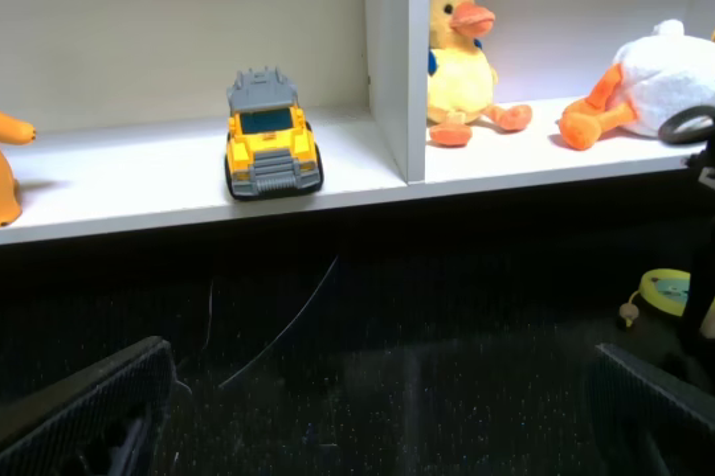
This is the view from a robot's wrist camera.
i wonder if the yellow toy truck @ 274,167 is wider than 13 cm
No.
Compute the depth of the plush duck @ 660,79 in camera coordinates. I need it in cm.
30.6 cm.
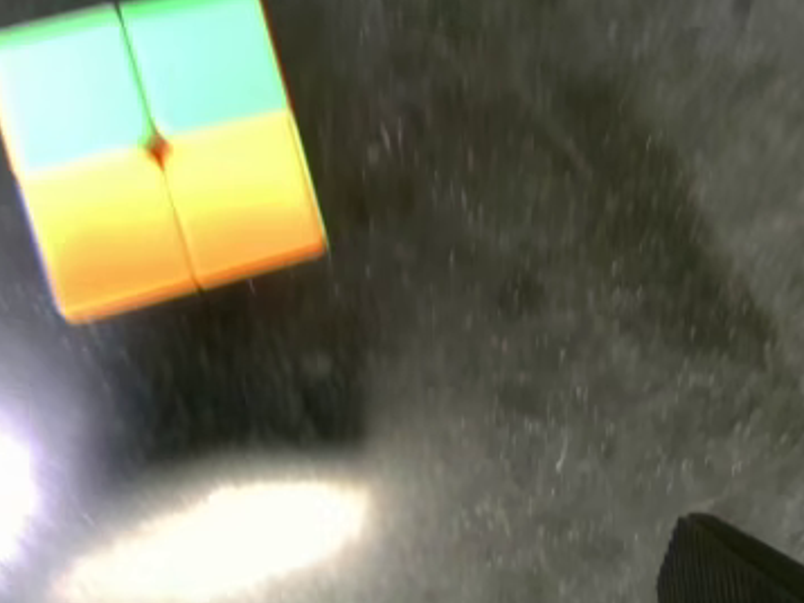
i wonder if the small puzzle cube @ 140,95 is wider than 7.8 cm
No.
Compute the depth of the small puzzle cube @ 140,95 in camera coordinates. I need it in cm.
13.0 cm.
